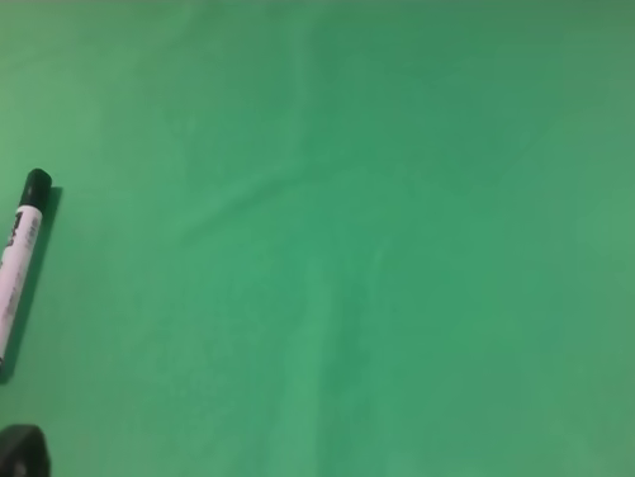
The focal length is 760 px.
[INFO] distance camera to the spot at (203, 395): 15.7in.
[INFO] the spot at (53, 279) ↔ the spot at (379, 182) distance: 8.4in.
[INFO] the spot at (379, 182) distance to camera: 20.0in.
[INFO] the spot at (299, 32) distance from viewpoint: 24.7in.
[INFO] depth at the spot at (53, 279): 17.8in.
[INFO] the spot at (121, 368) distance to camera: 16.2in.
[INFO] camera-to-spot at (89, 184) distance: 19.9in.
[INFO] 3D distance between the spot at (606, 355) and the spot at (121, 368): 10.3in.
